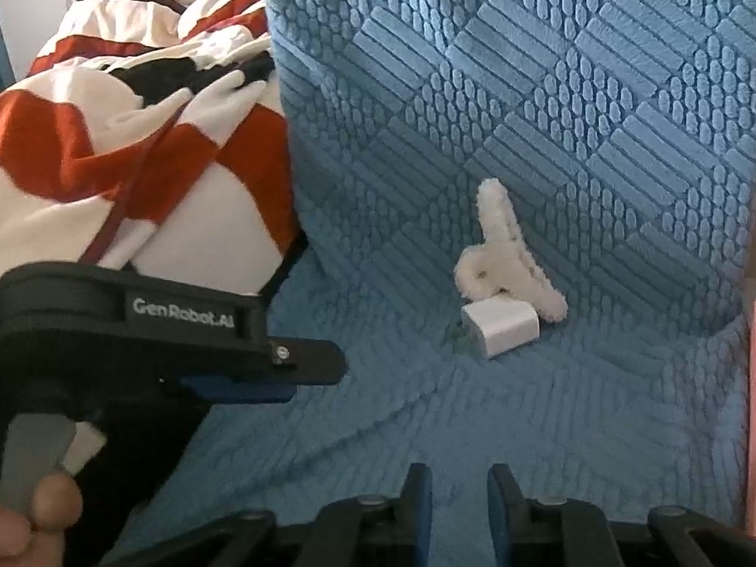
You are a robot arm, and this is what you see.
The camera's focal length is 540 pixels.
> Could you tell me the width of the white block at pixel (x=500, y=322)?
0.047 meters
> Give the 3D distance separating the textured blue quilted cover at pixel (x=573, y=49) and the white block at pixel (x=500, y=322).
0.193 meters
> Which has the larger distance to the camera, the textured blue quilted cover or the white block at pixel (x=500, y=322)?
The white block
